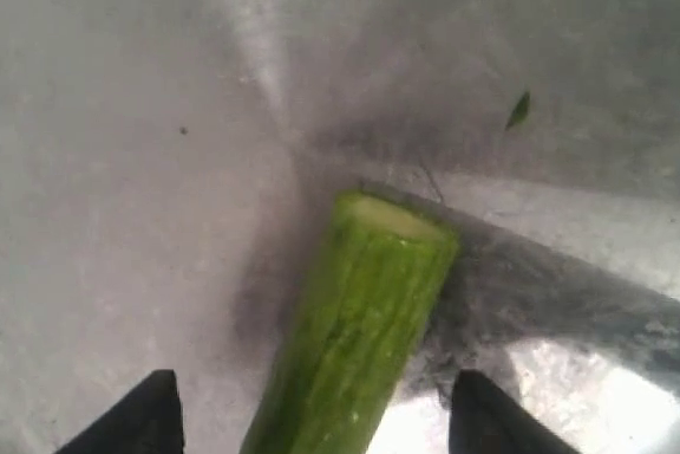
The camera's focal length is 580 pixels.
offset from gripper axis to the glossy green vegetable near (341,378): right 0.2 inches / up 0.5 inches
